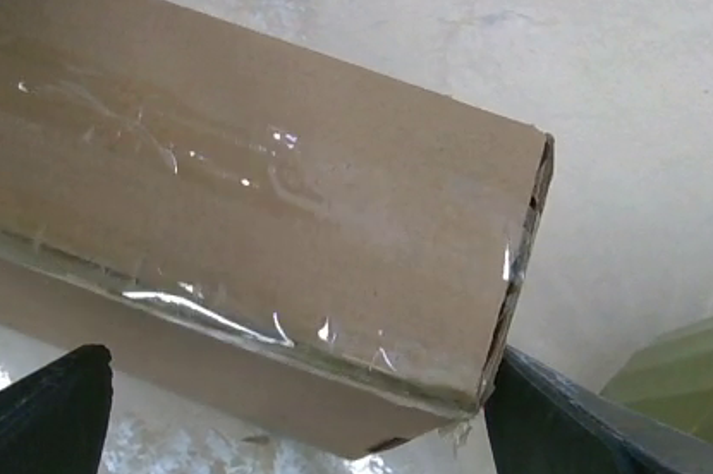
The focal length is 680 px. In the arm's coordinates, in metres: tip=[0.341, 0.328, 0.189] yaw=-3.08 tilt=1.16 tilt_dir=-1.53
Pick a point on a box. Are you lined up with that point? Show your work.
Box: pixel (289, 232)
Where the gripper would land if lowered straight down: (294, 359)
Error right in the image ≈ -0.003 m
Error up in the image ≈ 0.018 m
Image right, in the arm's axes = (cos(yaw), sin(yaw)) = (cos(-3.08), sin(-3.08)) = (-0.998, -0.062)
Image up, in the arm's axes = (-sin(yaw), cos(yaw)) = (0.062, -0.998)
Move = error right × image right + error up × image up = -0.003 × (-0.998, -0.062) + 0.018 × (0.062, -0.998) = (0.004, -0.018) m
Target = tip + move = (0.341, 0.328) + (0.004, -0.018) = (0.345, 0.310) m
Distance to move = √(0.004² + (-0.018)²) = 0.018 m
Lined up (within 0.02 m)? 0.018 < 0.02, so yes
